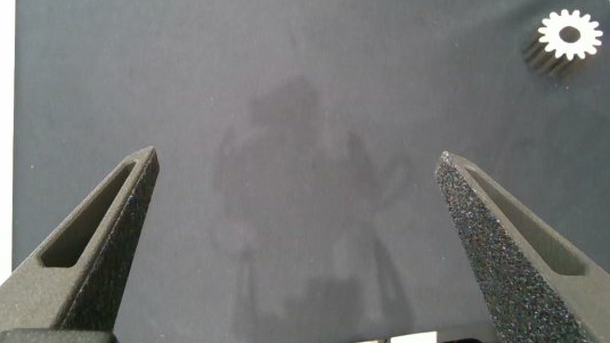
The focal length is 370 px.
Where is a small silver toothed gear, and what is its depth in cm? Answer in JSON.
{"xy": [567, 40], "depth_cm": 28.3}
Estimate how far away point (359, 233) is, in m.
0.288
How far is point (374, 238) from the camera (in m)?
0.285
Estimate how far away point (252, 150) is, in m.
0.315
